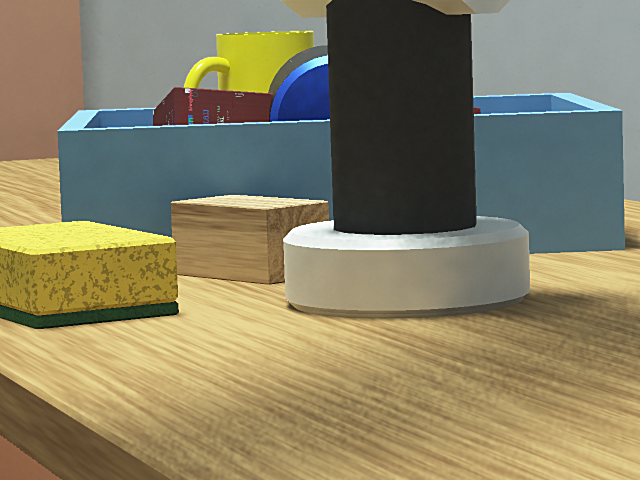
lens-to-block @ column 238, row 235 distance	1.23 meters.
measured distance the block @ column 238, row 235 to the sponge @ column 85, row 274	0.15 meters.
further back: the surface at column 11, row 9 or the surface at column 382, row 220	The surface at column 11, row 9.
